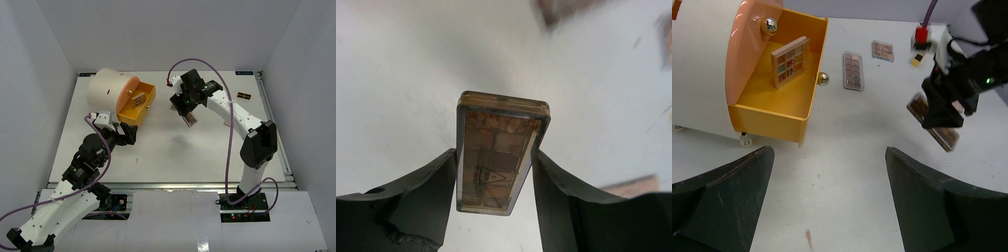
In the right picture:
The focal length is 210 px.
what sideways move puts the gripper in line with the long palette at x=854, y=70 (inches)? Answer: Right: 2.0 inches
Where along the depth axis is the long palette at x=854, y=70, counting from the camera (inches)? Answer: 21.9 inches
